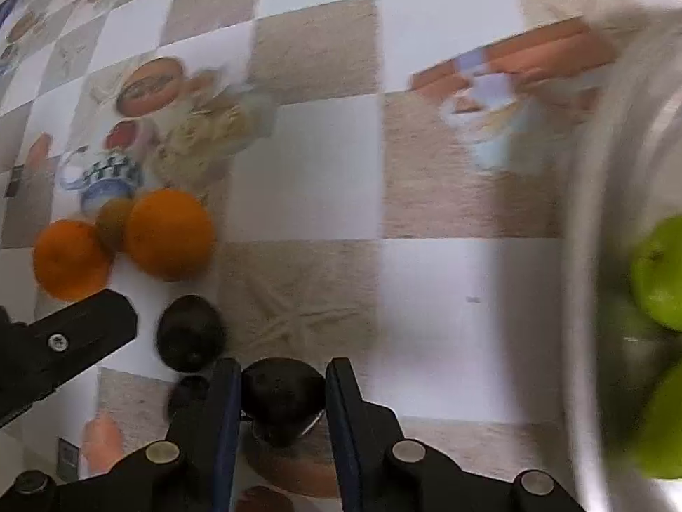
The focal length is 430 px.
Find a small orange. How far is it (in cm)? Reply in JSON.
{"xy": [168, 232], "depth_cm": 15.6}
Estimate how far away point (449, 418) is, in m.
0.126
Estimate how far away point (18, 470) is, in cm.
20.7
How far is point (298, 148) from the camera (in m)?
0.172
